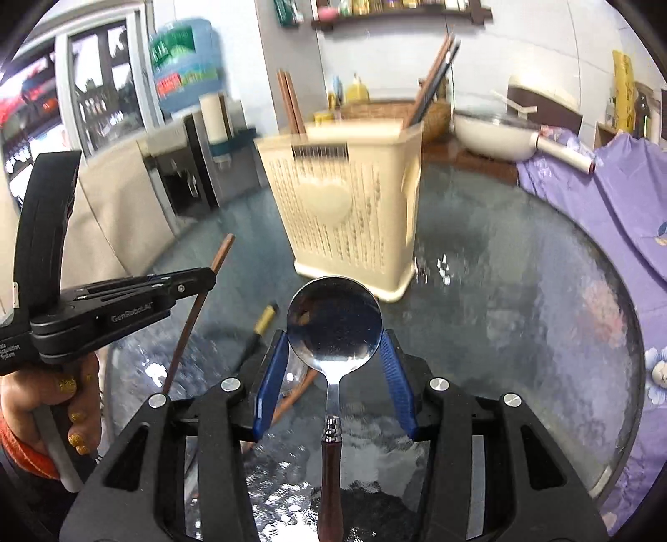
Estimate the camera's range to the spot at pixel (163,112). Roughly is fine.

approximately 0.80 meters

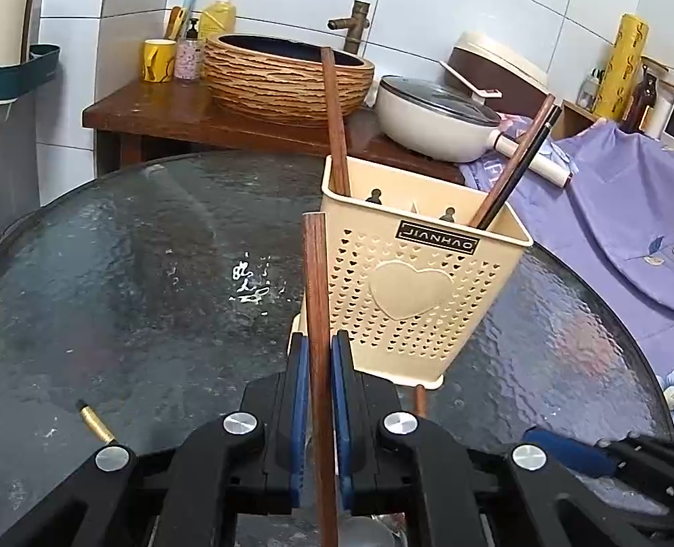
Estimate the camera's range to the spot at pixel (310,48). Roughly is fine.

approximately 0.95 meters

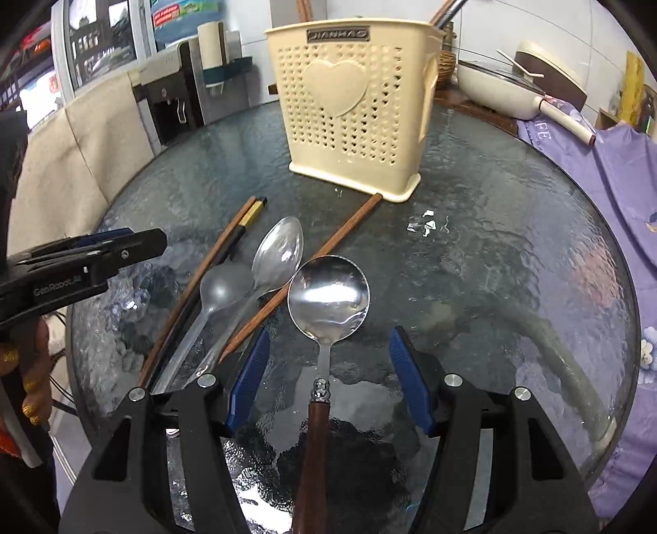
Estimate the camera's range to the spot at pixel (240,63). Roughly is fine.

approximately 0.60 meters

